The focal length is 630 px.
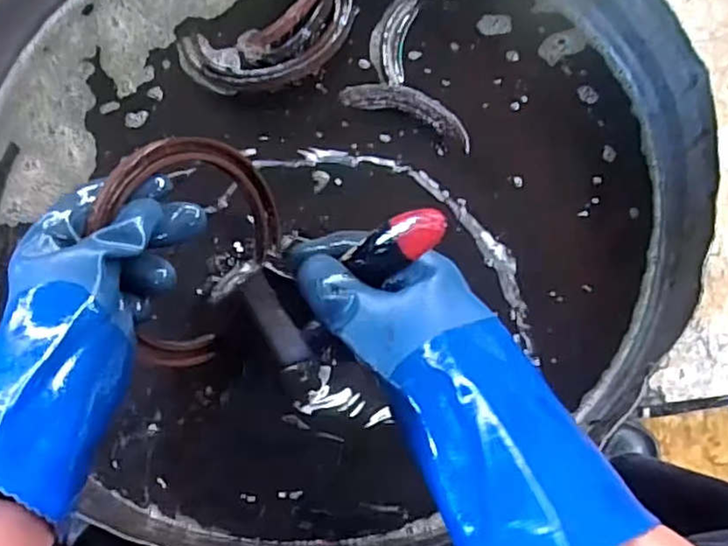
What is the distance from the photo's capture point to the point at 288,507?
0.442m

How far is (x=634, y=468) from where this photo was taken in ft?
1.833

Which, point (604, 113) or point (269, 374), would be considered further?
point (604, 113)

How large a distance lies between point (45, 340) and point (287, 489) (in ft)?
0.704

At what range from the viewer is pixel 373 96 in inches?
20.52

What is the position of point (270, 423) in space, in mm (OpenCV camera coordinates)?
(-68, 109, 455)

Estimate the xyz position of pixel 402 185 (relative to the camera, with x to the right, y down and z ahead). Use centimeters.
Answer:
(3.0, -6.9, 50.7)

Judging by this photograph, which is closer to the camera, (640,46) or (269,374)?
(269,374)

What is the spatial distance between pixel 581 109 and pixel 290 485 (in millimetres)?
375

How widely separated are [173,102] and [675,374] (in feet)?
2.072

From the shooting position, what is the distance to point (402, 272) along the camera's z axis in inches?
13.59

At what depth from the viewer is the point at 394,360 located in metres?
0.319

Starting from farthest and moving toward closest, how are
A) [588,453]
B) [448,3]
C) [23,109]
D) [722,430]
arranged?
[722,430], [448,3], [23,109], [588,453]

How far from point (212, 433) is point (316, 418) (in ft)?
0.248

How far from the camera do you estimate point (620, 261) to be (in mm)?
501

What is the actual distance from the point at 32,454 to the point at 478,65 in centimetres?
44.3

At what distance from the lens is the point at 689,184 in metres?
0.480

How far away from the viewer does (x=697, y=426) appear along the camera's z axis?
0.743 m

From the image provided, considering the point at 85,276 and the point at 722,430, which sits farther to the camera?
the point at 722,430

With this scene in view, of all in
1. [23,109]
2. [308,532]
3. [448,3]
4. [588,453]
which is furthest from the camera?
[448,3]

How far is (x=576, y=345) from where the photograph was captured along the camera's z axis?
480mm

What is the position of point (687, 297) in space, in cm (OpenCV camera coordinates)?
(21.0, 1.6, 43.1)

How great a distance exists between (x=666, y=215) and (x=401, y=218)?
273 millimetres
